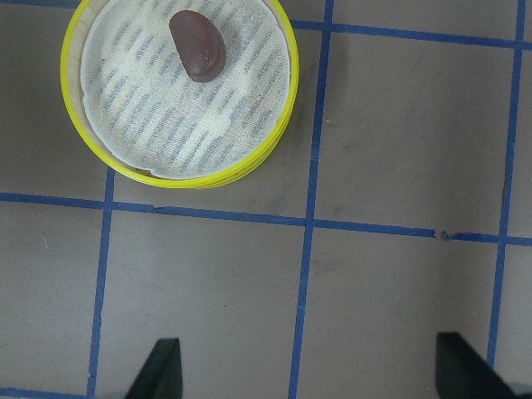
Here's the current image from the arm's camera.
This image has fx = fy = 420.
How much lateral travel brings the tool tip in line with the steamer at (165, 128)? Answer in centimeters.
=> left by 12.3
fingertips to the steamer at (165, 128), forward component along the gripper's pointing direction only? Answer in centimeters.
=> 27.1
End effector frame, image vertical: up or down toward the steamer at (165, 128)?
=> up
